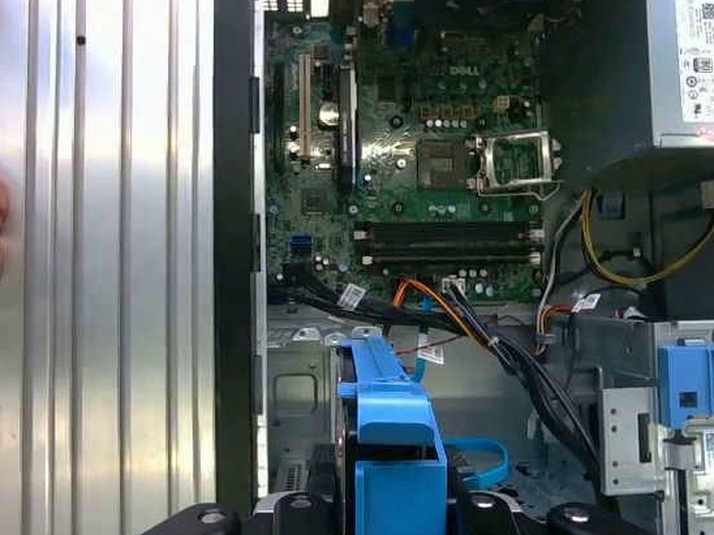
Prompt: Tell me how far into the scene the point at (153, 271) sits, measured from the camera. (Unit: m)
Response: 0.440

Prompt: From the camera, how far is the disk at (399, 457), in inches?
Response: 4.6

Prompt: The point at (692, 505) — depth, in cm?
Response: 29.9

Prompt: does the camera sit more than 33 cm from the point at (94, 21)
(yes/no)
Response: Yes.

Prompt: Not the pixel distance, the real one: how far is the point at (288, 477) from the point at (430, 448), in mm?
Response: 312

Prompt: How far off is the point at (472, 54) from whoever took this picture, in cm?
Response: 45.5

